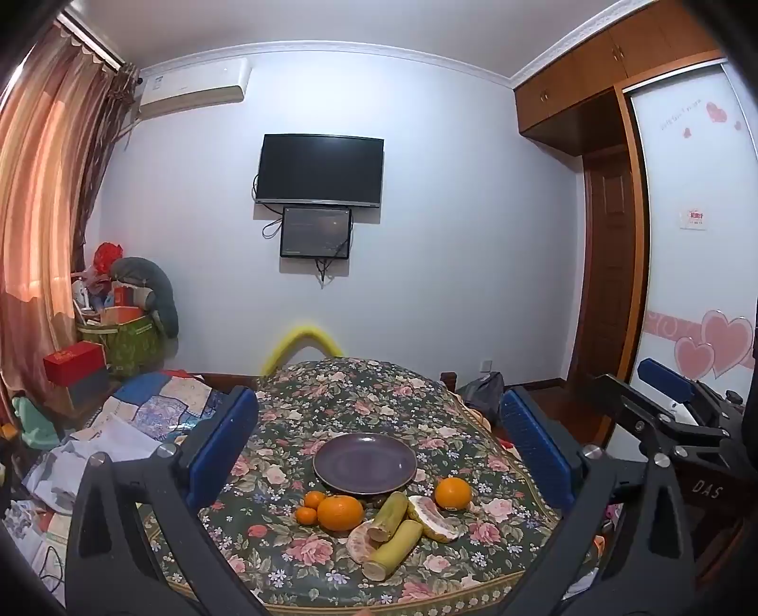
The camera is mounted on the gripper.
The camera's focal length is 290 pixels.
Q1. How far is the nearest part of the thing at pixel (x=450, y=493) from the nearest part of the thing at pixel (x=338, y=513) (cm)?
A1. 12.4

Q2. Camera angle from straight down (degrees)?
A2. 82

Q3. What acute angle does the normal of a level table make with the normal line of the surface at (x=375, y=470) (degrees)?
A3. 5

